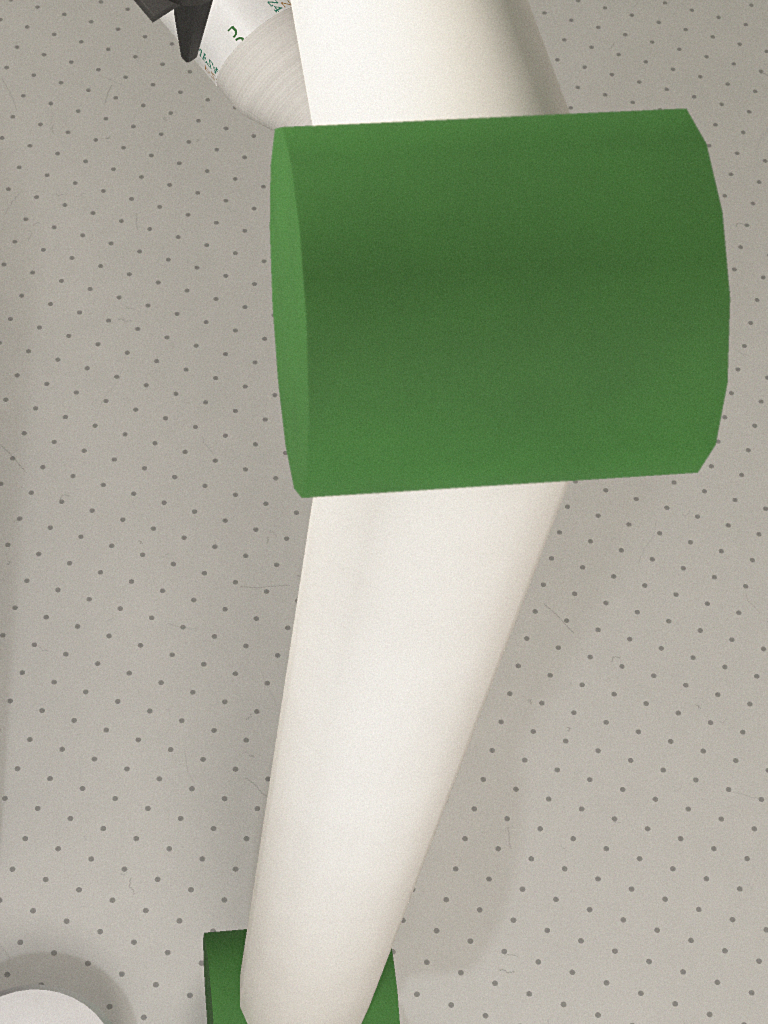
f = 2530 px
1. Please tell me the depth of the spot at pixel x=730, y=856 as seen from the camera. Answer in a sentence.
The distance between the lens and the spot at pixel x=730, y=856 is 1.26m.
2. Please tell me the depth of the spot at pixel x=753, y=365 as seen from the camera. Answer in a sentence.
The distance between the lens and the spot at pixel x=753, y=365 is 1.42m.
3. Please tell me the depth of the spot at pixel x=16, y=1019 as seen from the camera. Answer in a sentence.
The distance between the lens and the spot at pixel x=16, y=1019 is 1.15m.
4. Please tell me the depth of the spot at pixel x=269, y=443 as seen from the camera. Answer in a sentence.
The distance between the lens and the spot at pixel x=269, y=443 is 1.37m.
